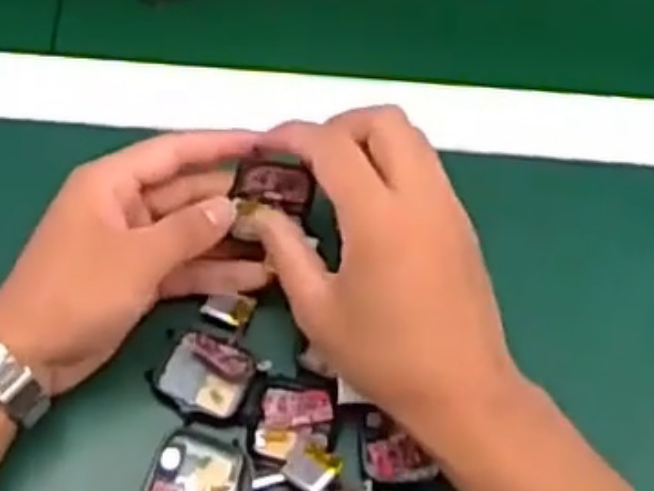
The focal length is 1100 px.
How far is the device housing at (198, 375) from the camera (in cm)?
49.9
